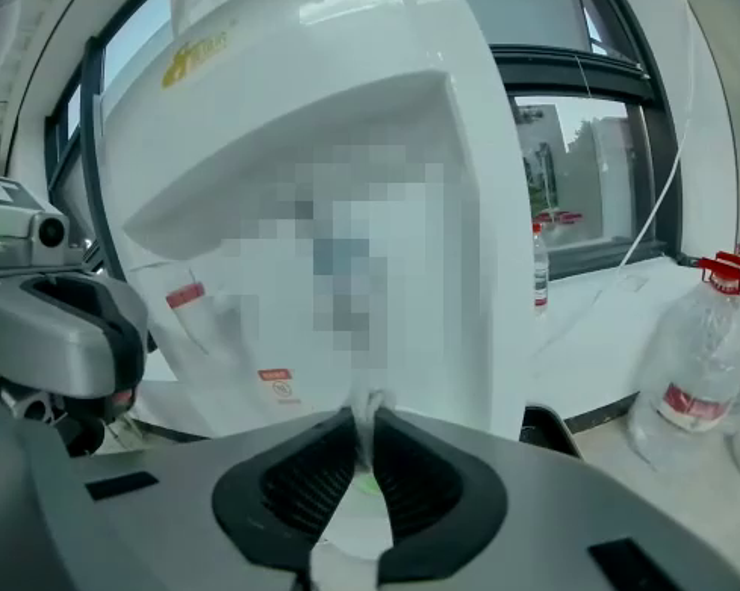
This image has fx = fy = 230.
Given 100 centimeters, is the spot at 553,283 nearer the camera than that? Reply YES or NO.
YES
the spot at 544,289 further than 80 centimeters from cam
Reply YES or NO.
NO
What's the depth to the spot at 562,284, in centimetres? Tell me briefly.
The camera is 62.4 centimeters from the spot at 562,284.
